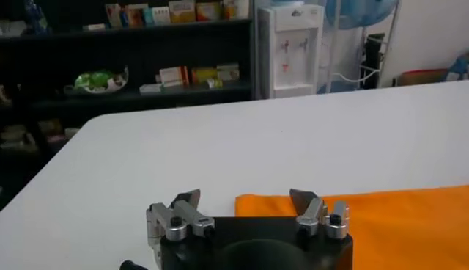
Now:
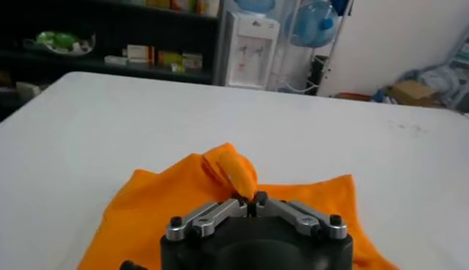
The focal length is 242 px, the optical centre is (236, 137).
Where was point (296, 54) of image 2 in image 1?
[346, 39]
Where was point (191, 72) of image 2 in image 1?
[229, 84]
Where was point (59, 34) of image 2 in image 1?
[94, 73]
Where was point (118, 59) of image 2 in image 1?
[152, 86]
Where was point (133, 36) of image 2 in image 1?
[164, 59]
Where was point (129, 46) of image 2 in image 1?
[161, 71]
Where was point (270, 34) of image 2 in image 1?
[314, 22]
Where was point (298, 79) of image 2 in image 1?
[351, 67]
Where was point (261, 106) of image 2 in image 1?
[366, 114]
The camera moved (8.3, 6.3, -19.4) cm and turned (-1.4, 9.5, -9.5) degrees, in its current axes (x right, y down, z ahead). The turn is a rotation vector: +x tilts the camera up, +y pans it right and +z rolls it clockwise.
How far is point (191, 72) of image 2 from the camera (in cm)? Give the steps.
Match in image 1: (229, 84)
Lens distortion: small
Without the rotation = (229, 84) rotated by (1.4, -9.5, 9.5) degrees = (198, 73)
Disparity in x = 198 - 191 = 7 px, too small to triangulate
Depth ≈ 172.7 cm
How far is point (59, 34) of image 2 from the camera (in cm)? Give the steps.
Match in image 1: (94, 73)
Lens distortion: small
Without the rotation = (94, 73) rotated by (1.4, -9.5, 9.5) degrees = (48, 29)
Disparity in x = 48 - 59 = -11 px
Pixels from centre = 48 - 236 = -188 px
Depth = (focal length × move right - pixels from centre × move ahead) / disparity = (242 × 8.3 - (-188) × (-19.4)) / (-11) = (2008.6 - 3647.2) / (-11) = -1638.6 / (-11) = 149.0 cm
